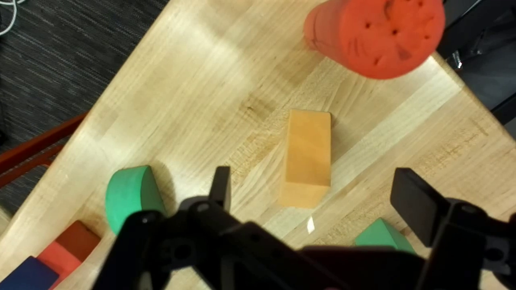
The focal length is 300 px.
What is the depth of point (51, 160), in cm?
123.8
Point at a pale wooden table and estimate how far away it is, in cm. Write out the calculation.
Position in the image: (193, 88)
Edge pixels: (60, 151), (486, 110)
Span in pixels = √((486 - 60)² + (151 - 110)²) = 428 px
True span ≈ 41.2 cm
Distance = focal length · true span / span in pixels = 300 · 41.2 / 428 = 28.9 cm
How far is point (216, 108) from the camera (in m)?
0.28
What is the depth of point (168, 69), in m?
0.27
